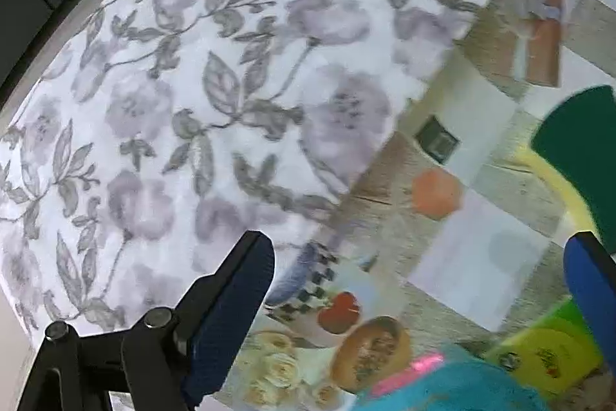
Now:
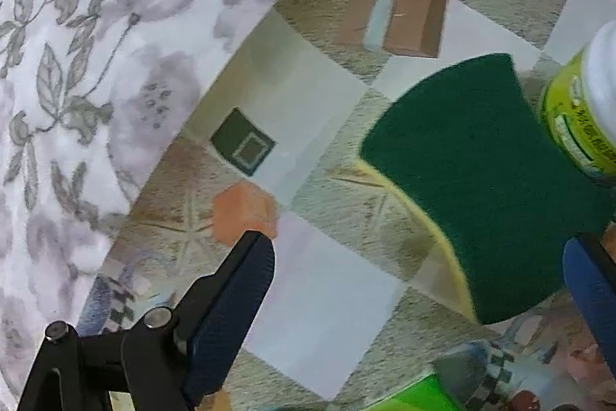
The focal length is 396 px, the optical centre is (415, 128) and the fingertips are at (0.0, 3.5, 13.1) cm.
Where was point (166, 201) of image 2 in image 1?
[378, 181]
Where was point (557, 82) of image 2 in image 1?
out of view
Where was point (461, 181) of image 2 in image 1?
[591, 166]
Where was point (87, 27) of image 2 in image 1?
[260, 43]
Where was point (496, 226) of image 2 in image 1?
[612, 194]
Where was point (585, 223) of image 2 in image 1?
out of view
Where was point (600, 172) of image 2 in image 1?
out of view
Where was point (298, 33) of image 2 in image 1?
[473, 65]
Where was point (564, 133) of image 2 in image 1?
out of view
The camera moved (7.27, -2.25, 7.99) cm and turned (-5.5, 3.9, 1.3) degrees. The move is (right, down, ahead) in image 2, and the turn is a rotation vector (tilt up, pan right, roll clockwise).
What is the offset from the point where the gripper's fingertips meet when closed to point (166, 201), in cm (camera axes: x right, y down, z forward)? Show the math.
Match in image 1: (378, 181)
Lens distortion: too large to triangulate
Depth by eye ≈ 14.6 cm
Right of the camera ≈ -10.9 cm
Down from the camera ≈ 3.2 cm
Offset = (right, down, depth) - fingertips = (-10.9, 3.2, 14.6) - (0.0, 3.5, 13.1) = (-10.9, -0.3, 1.5) cm
Between the fingers? no
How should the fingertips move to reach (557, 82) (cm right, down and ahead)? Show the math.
Match in image 1: out of view, so can't triangulate
Depth by eye ≈ 16.2 cm
Right of the camera ≈ 6.1 cm
Down from the camera ≈ -2.0 cm
Offset = (right, down, depth) - fingertips = (6.1, -2.0, 16.2) - (0.0, 3.5, 13.1) = (6.1, -5.5, 3.1) cm
Between the fingers? no
